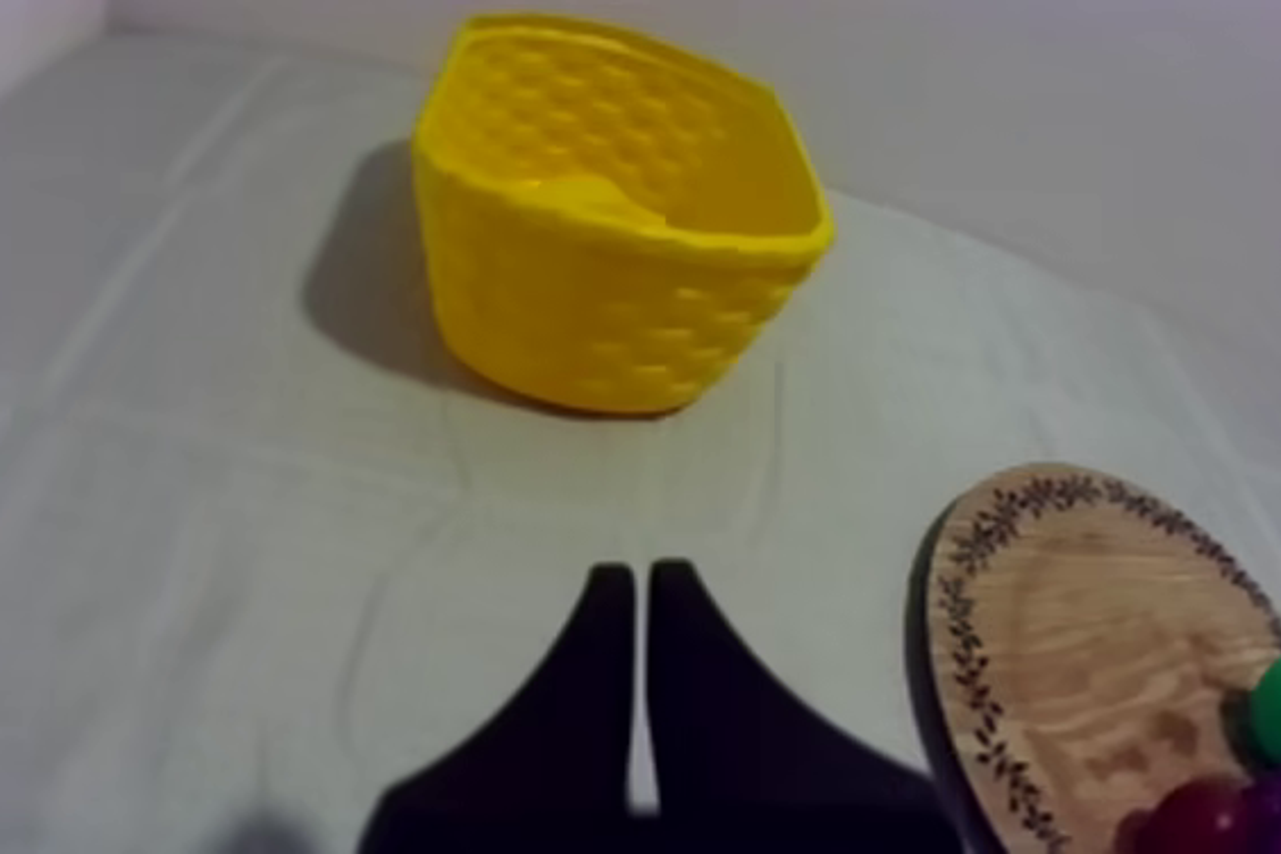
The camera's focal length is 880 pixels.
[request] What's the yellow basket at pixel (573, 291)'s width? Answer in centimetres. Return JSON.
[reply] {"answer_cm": 17.4}
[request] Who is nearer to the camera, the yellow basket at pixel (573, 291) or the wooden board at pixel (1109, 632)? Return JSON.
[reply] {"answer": "yellow basket"}
